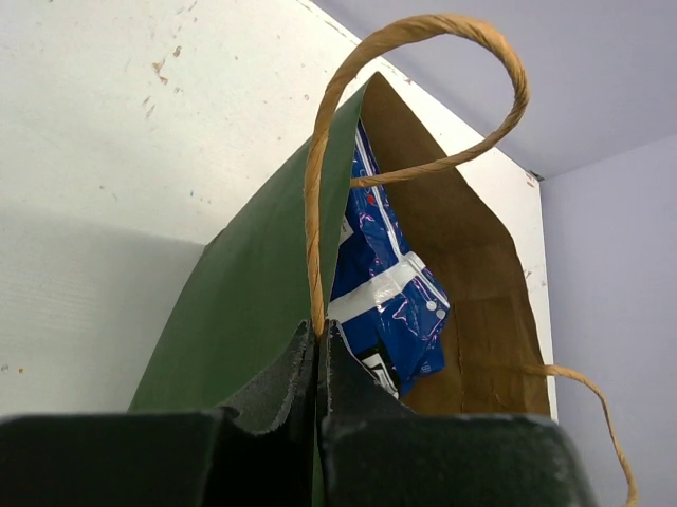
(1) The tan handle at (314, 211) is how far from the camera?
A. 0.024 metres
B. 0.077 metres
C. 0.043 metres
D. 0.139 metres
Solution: D
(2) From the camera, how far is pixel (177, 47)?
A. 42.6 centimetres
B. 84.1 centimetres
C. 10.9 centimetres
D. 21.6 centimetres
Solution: A
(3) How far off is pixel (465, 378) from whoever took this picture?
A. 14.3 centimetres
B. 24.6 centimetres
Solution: B
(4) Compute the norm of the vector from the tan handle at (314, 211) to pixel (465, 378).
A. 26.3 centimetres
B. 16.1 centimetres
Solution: B
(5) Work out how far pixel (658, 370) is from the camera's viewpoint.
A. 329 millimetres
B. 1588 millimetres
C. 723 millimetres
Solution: C
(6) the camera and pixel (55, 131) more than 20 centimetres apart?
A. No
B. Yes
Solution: B
